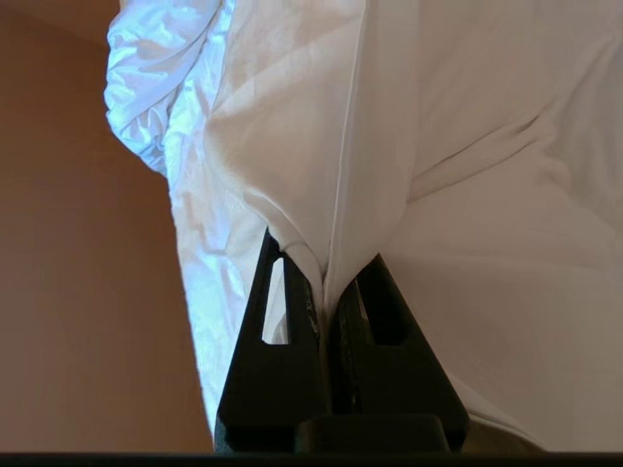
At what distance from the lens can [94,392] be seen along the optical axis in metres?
1.362

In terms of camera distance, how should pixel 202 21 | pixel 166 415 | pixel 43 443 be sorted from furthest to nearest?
pixel 166 415 > pixel 43 443 > pixel 202 21

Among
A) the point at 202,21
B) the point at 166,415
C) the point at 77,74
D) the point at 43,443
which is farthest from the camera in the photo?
the point at 77,74

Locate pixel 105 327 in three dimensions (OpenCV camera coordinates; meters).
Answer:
(-0.764, 0.349, 1.490)

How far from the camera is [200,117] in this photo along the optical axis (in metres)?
0.900

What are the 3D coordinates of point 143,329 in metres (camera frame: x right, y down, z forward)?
(-0.659, 0.374, 1.589)

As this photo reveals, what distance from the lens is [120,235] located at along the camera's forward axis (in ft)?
5.623

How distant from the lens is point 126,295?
1.609 m

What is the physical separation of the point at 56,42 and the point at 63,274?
4.100 feet

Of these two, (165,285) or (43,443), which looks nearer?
(43,443)

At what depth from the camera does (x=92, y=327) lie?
1460 mm

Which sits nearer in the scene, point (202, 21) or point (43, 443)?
point (202, 21)

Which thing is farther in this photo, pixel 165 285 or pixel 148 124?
pixel 165 285

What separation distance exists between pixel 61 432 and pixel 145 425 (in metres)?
0.270

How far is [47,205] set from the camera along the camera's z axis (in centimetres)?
155.8

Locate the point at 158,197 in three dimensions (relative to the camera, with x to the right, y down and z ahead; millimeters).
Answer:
(-733, -173, 1949)

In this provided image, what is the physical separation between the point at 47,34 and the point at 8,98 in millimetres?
511

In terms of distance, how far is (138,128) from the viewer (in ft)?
3.330

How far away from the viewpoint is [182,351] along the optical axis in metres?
1.658

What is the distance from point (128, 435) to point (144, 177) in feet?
3.700

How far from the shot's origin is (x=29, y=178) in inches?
61.44

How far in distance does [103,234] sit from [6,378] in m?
0.639

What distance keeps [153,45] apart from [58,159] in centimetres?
106.7
